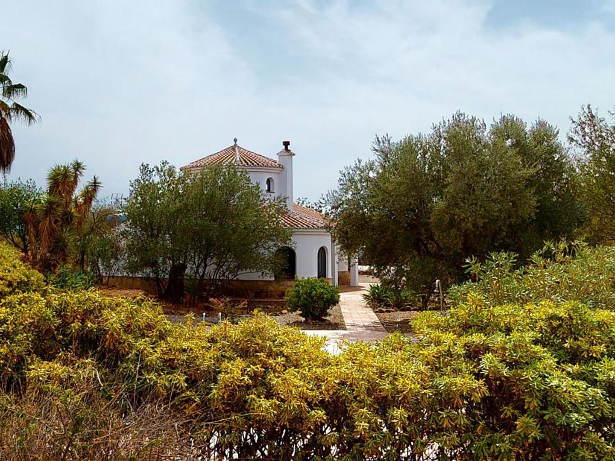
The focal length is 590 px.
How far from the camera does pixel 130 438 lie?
3108mm

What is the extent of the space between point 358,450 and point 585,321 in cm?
175

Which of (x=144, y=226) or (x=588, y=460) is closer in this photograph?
(x=588, y=460)

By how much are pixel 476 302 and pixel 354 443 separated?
1496 mm

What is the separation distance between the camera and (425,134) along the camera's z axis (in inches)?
706

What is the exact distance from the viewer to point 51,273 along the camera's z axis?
64.0ft

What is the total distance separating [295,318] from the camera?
20.0 metres

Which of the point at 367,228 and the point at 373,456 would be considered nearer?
the point at 373,456

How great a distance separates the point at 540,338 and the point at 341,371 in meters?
1.40

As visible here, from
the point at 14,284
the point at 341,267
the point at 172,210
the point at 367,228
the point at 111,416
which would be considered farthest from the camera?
the point at 341,267

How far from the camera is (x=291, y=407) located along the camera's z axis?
3.38 meters

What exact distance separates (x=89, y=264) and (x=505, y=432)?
23158 millimetres

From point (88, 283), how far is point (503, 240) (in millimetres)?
12201

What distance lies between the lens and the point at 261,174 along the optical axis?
29742 millimetres

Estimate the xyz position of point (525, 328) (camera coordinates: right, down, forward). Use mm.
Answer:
(1429, 646, 3958)

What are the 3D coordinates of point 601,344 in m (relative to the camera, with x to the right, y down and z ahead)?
(1.87, 0.73, 3.87)

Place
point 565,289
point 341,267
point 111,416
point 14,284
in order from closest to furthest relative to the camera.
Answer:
point 111,416
point 565,289
point 14,284
point 341,267

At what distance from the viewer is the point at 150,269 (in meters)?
23.2

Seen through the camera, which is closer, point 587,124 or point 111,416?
point 111,416

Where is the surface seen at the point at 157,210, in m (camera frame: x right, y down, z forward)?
(-5.66, -0.76, 21.80)

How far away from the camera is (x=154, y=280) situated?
2412 centimetres

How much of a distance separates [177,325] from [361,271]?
40.6 metres

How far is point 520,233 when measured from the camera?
17.0 m
